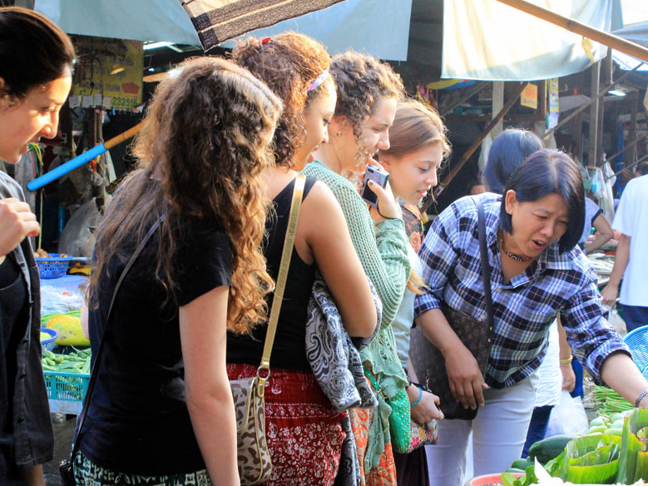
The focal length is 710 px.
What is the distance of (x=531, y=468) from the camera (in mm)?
2090

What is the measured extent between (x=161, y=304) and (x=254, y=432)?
411 millimetres

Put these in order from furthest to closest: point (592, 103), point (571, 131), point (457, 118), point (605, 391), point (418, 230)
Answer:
point (571, 131) > point (592, 103) > point (457, 118) > point (605, 391) > point (418, 230)

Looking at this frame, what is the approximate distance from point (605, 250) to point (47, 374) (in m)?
9.22

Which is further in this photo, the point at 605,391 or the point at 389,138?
the point at 605,391

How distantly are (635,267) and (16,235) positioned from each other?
5266mm

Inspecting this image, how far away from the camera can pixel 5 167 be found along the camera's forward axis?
5.12 metres

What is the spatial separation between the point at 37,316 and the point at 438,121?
1738 mm

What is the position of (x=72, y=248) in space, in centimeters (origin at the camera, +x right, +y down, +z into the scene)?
(-203, 4, 585)

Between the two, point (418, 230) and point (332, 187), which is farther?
point (418, 230)

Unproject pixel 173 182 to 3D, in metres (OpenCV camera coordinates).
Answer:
(-0.31, -0.12, 1.49)

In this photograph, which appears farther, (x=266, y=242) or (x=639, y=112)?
(x=639, y=112)

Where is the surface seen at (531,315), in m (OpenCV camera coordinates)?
(0.84, 0.29, 2.85)

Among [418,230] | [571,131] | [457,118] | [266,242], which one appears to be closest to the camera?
[266,242]

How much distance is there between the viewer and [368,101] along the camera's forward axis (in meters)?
2.36

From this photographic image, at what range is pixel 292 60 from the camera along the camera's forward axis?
1.90 metres

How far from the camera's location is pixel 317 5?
1885 millimetres

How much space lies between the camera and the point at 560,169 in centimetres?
275

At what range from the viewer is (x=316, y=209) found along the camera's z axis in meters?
1.75

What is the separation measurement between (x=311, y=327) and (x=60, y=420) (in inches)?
145

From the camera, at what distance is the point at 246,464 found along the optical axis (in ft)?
5.44

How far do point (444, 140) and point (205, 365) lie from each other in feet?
5.77

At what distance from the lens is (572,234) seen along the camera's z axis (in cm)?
280
